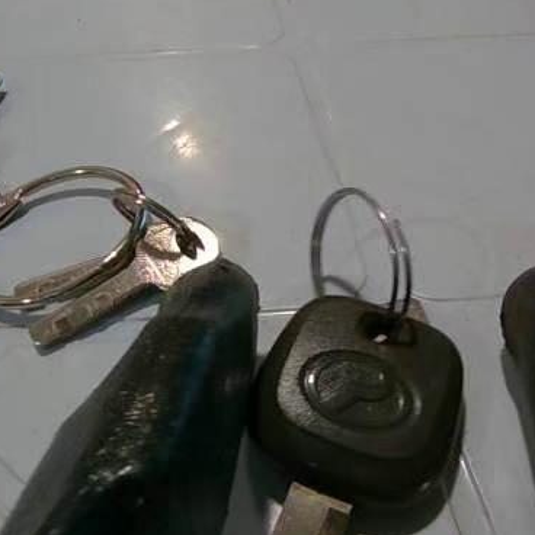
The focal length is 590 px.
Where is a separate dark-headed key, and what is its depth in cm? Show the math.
Location: (356, 397)
Edges: (274, 459), (447, 462)
Size in pixels = √((447 − 274)² + (462 − 459)²) = 173 px
True size ≈ 2.5 cm
Distance = focal length × true size ÷ size in pixels = 590 × 2.5 ÷ 173 = 8.5 cm
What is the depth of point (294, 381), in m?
0.09
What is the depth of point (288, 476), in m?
0.09
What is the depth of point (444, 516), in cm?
9.5
